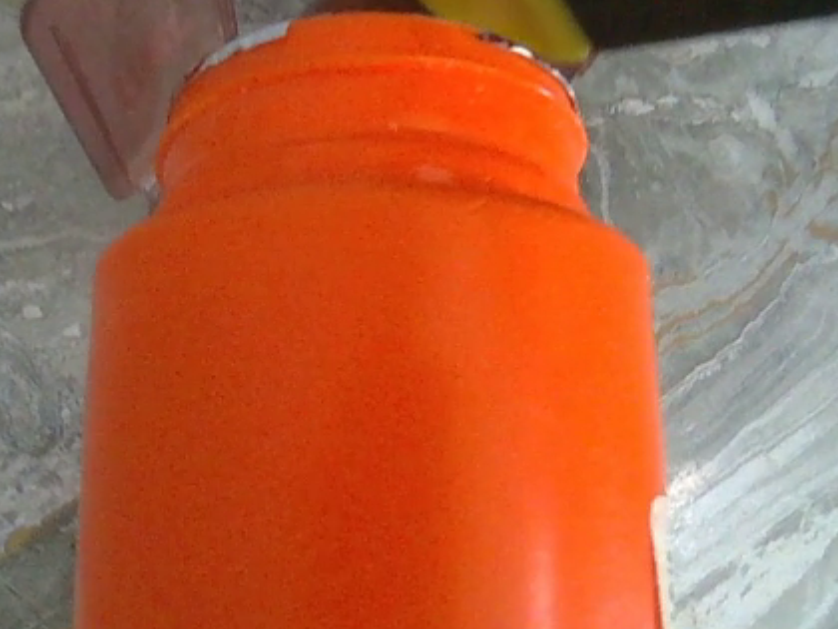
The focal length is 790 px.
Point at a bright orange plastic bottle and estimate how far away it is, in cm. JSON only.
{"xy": [364, 452], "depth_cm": 5.7}
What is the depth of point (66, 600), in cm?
12.2
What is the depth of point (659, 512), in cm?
6.7
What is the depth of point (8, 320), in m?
0.12
